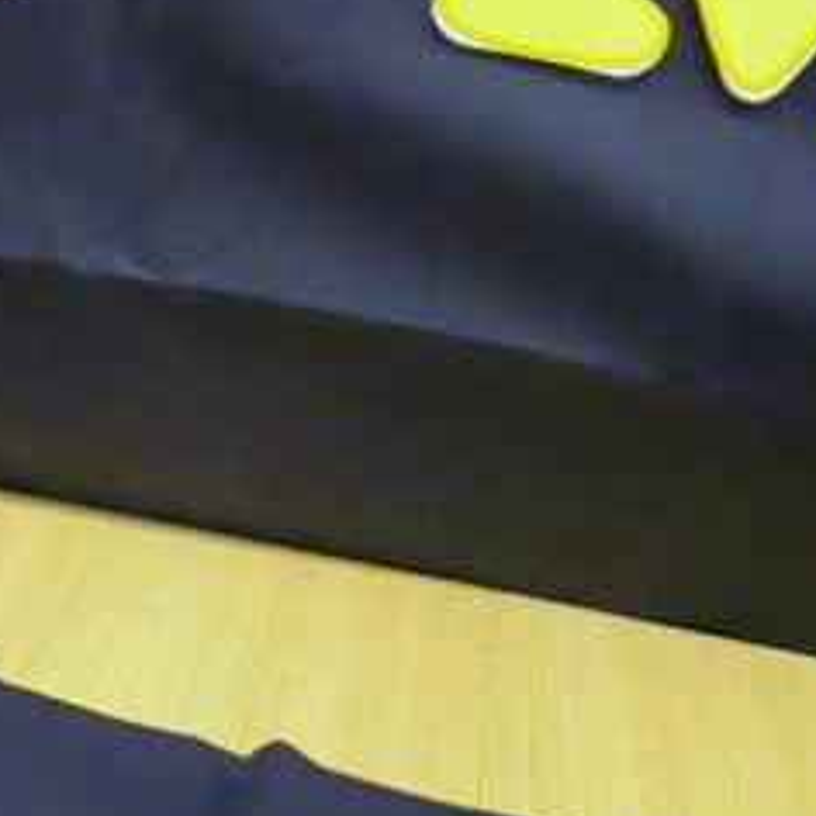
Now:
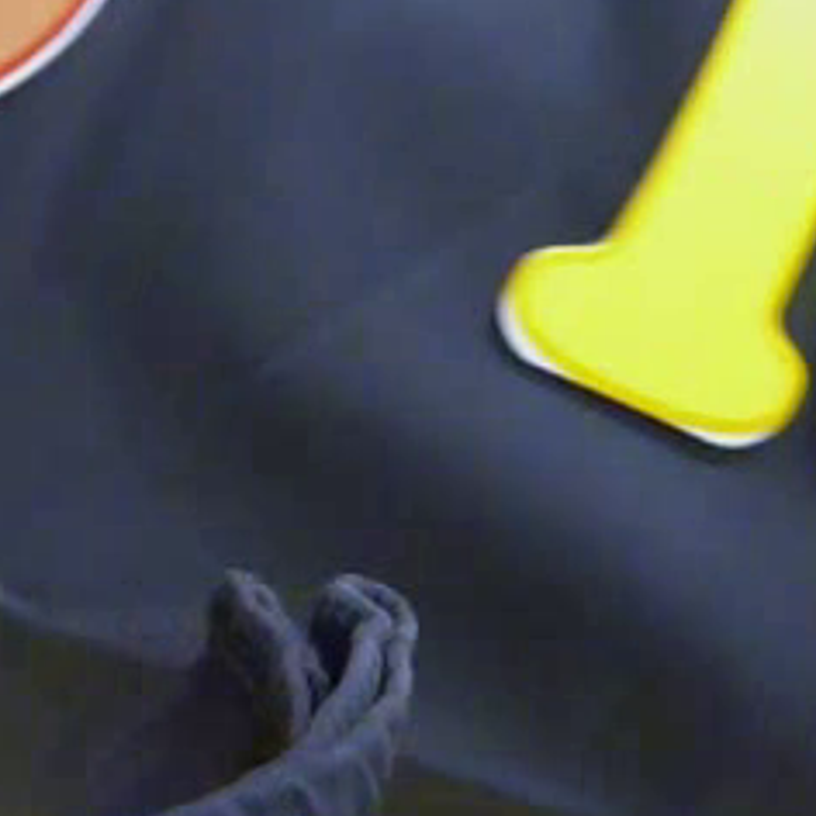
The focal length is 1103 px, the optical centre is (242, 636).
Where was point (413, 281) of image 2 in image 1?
[369, 9]
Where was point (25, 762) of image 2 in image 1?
[181, 400]
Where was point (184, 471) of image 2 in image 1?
[248, 161]
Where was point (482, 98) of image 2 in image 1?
out of view
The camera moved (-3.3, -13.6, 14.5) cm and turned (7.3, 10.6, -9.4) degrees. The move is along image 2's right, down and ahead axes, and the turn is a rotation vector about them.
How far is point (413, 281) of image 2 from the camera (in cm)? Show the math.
Match in image 1: (369, 9)
Lens distortion: too large to triangulate
Depth by eye: about 33.5 cm
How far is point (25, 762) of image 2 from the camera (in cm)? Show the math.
Match in image 1: (181, 400)
Lens distortion: too large to triangulate
Depth by eye: about 42.9 cm
